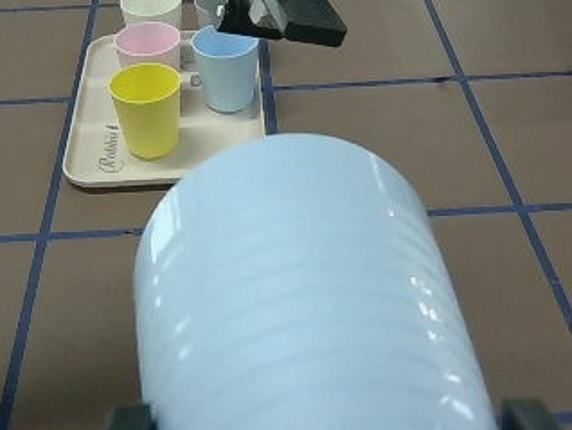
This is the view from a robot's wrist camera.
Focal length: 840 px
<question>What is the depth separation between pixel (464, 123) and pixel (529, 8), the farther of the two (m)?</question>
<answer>approximately 0.199 m</answer>
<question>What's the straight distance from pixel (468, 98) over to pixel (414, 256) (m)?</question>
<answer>approximately 0.864 m</answer>
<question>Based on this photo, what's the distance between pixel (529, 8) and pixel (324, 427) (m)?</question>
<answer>approximately 1.129 m</answer>
